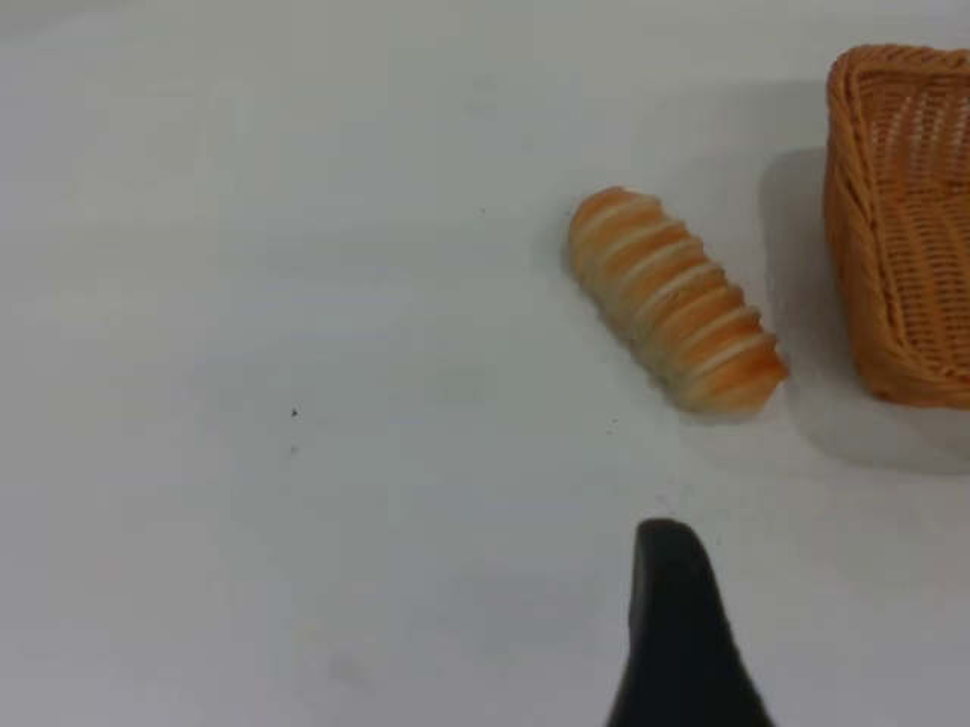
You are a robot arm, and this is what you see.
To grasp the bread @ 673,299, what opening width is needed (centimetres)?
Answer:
6.3
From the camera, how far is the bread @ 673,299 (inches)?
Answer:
18.6
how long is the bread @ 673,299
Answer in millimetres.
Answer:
147
